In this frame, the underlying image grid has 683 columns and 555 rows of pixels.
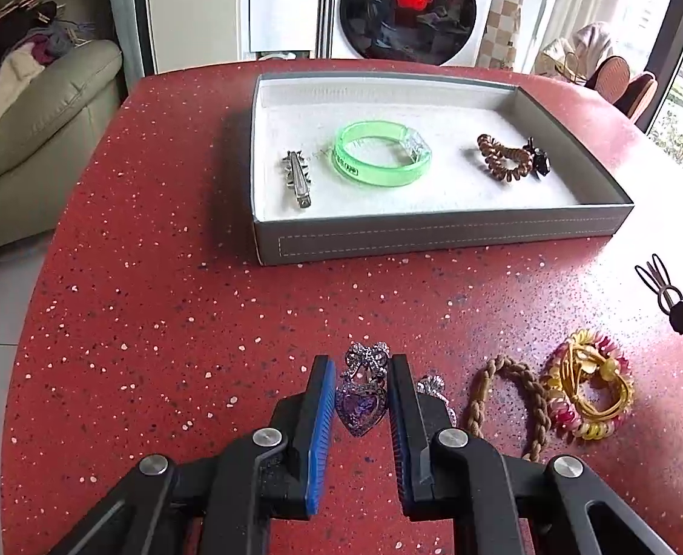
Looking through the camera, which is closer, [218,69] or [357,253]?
[357,253]

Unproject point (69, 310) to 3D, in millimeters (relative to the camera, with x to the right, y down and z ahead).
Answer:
(-170, 22, 188)

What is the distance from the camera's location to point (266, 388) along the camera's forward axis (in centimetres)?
17.1

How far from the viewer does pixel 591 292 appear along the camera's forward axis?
218 mm

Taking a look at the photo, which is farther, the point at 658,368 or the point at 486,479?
the point at 658,368

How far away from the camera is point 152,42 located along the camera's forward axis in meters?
0.797

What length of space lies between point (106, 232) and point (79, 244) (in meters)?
0.024

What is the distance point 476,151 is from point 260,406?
0.273m

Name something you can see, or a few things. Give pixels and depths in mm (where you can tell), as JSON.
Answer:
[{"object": "tray", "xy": [418, 232], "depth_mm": 213}, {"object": "shiny metal hair clip", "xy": [296, 178], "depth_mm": 251}, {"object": "sparkly rhinestone metal brooch", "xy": [361, 390], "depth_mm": 117}, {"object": "translucent glossy green plastic bangle", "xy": [382, 154]}]

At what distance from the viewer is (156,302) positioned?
0.645ft

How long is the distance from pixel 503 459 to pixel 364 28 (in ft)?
4.487

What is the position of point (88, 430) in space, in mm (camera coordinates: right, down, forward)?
(-130, 78, 147)

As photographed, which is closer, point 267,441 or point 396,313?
point 267,441

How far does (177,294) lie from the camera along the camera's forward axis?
20.1 centimetres

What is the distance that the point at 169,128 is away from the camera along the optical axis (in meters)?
0.317

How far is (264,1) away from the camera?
1.007 metres

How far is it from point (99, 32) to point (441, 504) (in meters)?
1.359

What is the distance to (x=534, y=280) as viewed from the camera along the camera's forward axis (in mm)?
221
